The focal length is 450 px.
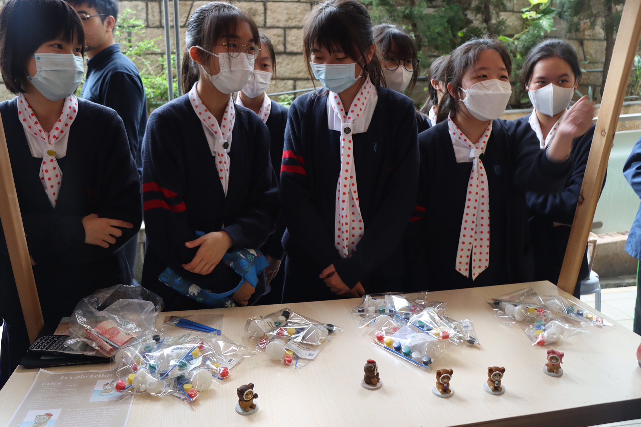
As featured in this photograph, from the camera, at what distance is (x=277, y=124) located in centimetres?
216

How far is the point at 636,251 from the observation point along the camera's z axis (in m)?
1.88

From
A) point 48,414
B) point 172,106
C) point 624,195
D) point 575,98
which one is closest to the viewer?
point 48,414

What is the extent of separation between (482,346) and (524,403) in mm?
233

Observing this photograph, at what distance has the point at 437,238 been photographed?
1698 millimetres

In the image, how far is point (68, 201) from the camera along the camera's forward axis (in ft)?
4.63

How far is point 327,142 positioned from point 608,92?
90cm

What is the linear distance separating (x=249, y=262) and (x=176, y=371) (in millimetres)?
466

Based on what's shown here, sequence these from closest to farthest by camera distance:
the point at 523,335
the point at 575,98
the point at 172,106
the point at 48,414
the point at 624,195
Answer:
1. the point at 48,414
2. the point at 523,335
3. the point at 172,106
4. the point at 575,98
5. the point at 624,195

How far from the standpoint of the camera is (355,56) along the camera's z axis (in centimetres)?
153

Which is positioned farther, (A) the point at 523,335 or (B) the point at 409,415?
(A) the point at 523,335

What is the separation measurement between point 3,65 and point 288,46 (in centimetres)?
335

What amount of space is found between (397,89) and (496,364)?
1449mm

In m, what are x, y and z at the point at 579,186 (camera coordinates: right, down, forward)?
(1.01, -0.11, 1.75)

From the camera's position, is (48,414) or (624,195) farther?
(624,195)

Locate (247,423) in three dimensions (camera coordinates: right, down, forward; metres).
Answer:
(-0.15, 0.42, 0.91)

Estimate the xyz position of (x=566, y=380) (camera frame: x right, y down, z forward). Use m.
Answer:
(0.57, 0.39, 1.05)

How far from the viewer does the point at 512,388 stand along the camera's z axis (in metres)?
1.02

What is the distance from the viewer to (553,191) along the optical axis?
158 centimetres

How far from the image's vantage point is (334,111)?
1618 mm

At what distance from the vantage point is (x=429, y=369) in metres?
1.09

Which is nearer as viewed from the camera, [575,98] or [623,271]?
[575,98]

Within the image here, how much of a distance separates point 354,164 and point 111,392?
3.29 feet
